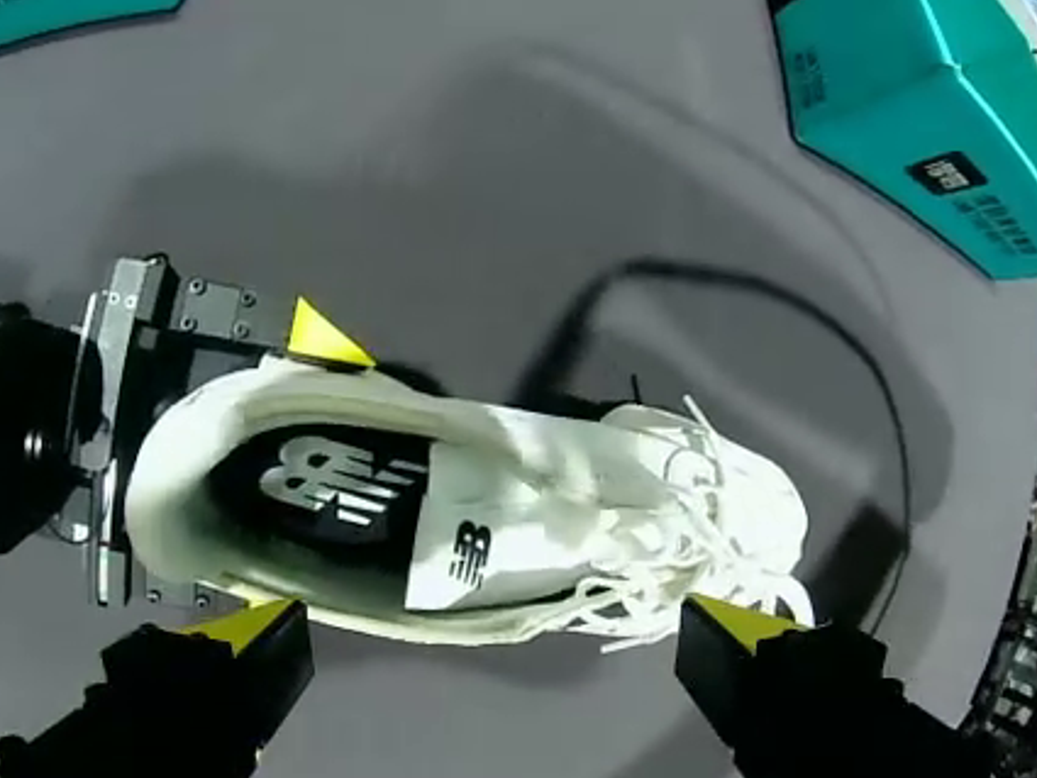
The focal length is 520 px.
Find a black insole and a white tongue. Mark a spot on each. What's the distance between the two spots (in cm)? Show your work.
Black insole: at (333, 491), depth ≈ 18.5 cm
White tongue: at (501, 542), depth ≈ 16.1 cm
Offset in the image plane ≈ 6.3 cm
Depth offset = 18.5 - 16.1 = 2.4 cm
Total distance = sqrt(offset in the image plane^2 + depth offset^2) = sqrt(6.3^2 + 2.4^2) = 6.7 cm
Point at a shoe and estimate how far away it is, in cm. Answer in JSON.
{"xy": [284, 515], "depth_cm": 18.3}
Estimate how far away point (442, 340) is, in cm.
23.3
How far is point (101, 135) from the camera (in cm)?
18.4
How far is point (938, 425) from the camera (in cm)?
32.6
